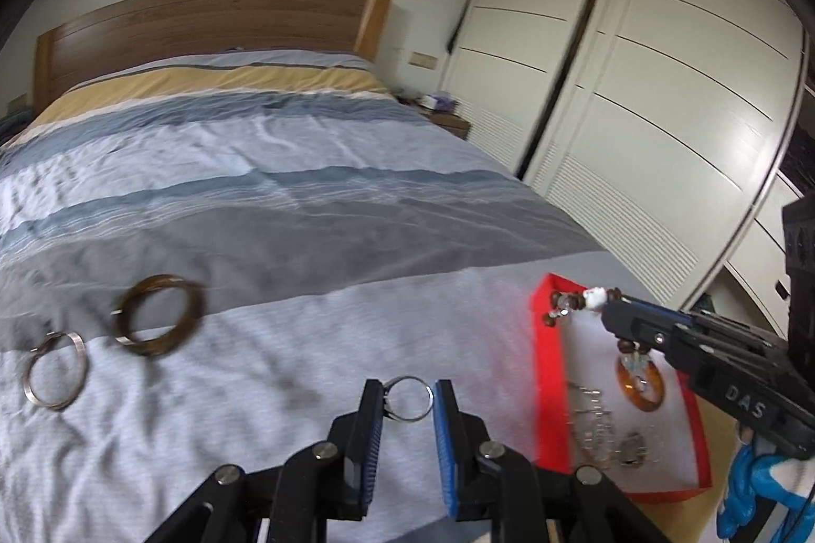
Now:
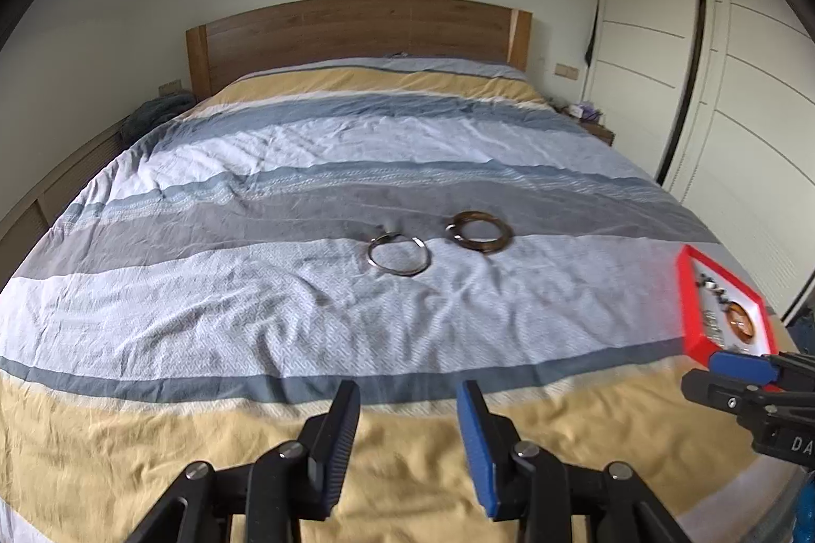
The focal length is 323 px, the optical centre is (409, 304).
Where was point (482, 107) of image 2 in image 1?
[299, 101]
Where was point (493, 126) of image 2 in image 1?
[295, 121]
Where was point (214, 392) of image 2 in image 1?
out of view
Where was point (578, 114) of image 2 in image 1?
[430, 105]
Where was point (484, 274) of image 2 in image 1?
[137, 407]
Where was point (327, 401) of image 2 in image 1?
out of view
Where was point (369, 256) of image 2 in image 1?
[28, 379]
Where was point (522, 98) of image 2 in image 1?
[358, 88]
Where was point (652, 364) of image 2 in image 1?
out of view
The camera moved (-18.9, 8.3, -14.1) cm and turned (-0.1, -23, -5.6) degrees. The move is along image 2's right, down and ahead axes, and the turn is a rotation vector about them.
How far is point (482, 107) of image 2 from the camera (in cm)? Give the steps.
Same point in image 1: (299, 101)
Lens distortion: too large to triangulate
Depth ≈ 92.4 cm
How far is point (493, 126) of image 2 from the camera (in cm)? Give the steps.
Same point in image 1: (295, 121)
Lens distortion: too large to triangulate
Depth ≈ 76.0 cm
